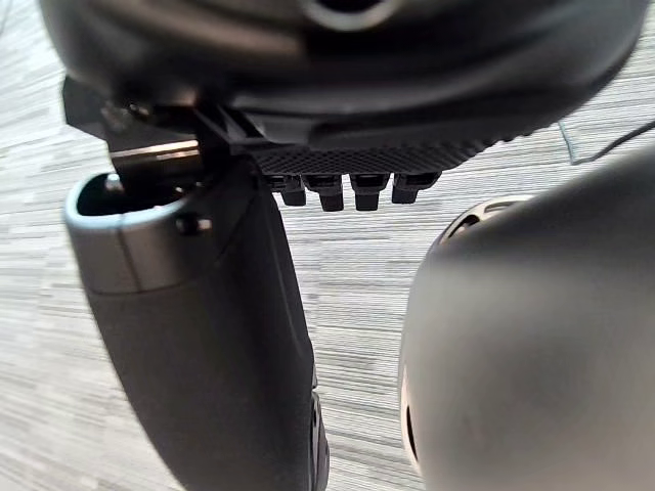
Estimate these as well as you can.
**Question:** Can you tell how far the point at (111, 477) is from the camera? Tell me briefly.
**Answer:** 71.9 centimetres.

**Question:** Say the depth of the point at (58, 253). Answer in a sentence.
**Answer:** The camera is 92.0 centimetres from the point at (58, 253).

**Question:** how much further back is the point at (45, 223) compared to the point at (90, 344)
Answer in a sentence.
**Answer:** Depth difference is 15.8 centimetres.

**Question:** What depth would a depth sensor at the camera report for the point at (165, 280)? Tell me briefly.
**Answer:** Looks like 4.2 centimetres.

**Question:** Depth of the point at (607, 284) from the viewer? Tell me briefly.
**Answer:** Roughly 10.6 centimetres.

